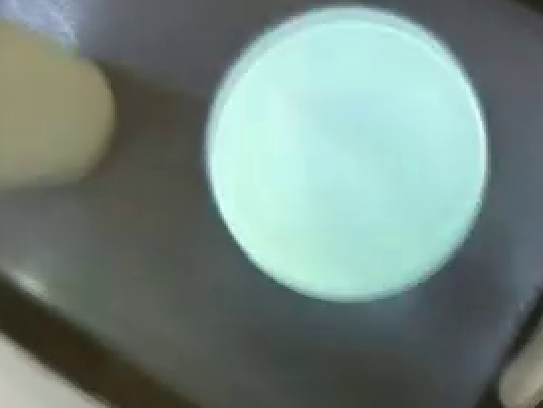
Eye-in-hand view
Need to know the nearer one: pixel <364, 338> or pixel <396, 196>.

Pixel <396, 196>.

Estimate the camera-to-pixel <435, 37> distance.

342 mm.

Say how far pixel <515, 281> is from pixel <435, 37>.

124 mm.

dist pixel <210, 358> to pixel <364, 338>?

81 mm.

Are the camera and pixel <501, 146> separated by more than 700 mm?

Nope.

